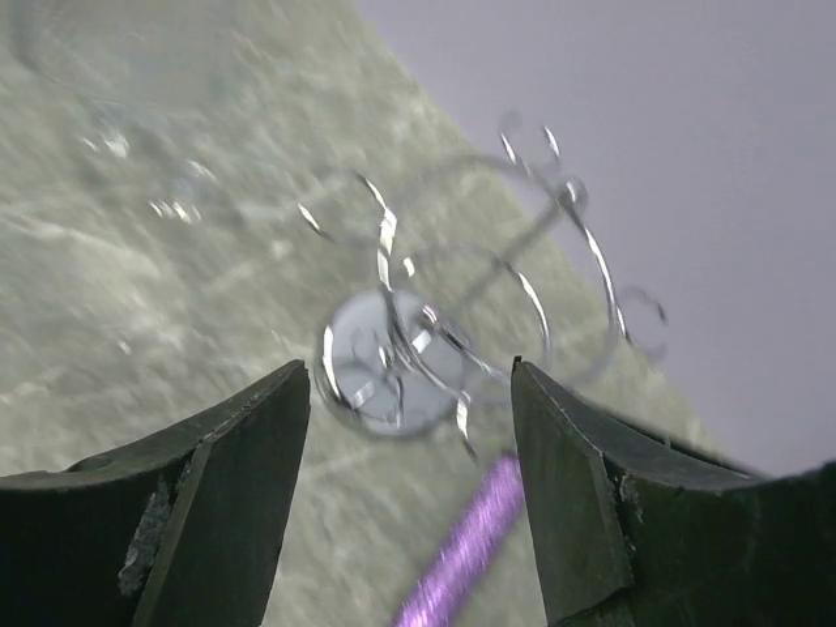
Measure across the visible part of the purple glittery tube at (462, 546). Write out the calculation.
Real size ≈ 3.8 cm
Opposite edges: (448, 538), (488, 563)
Size in pixels = sqrt((488 - 448)^2 + (563 - 538)^2) = 47 px
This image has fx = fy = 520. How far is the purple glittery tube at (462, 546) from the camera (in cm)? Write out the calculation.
Depth = focal length * real size / size in pixels = 520 * 3.8 / 47 = 42.0 cm
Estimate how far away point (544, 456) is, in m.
0.111
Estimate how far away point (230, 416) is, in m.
0.101
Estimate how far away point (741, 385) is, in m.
0.559
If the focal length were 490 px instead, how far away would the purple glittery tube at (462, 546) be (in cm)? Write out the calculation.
Depth = focal length * real size / size in pixels = 490 * 3.8 / 47 = 39.6 cm
